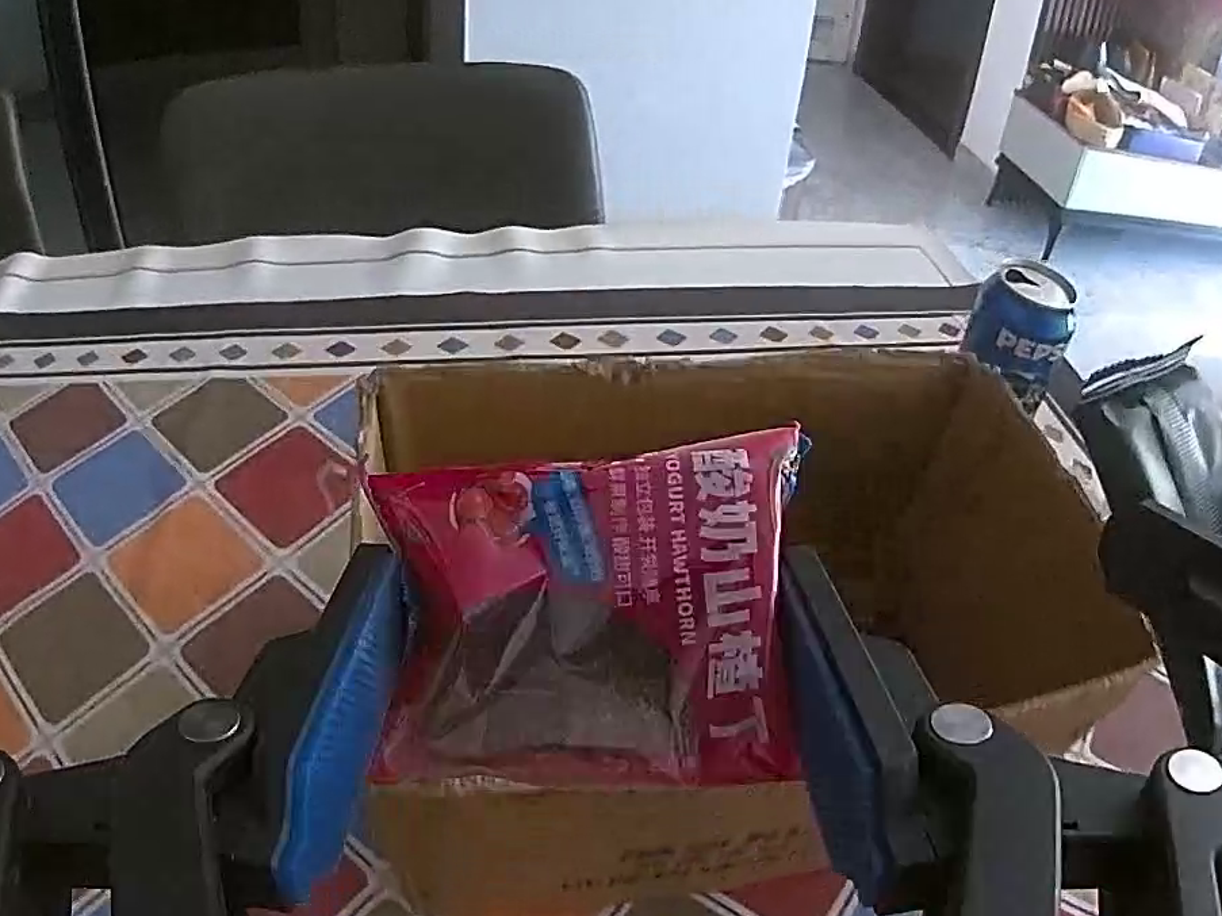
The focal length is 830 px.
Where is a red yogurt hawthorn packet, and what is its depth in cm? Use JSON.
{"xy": [596, 639], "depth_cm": 10.9}
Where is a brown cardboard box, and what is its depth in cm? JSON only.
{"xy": [949, 529], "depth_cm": 31.9}
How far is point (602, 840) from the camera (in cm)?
19.3
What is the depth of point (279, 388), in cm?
48.8
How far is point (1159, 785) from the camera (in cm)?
6.1
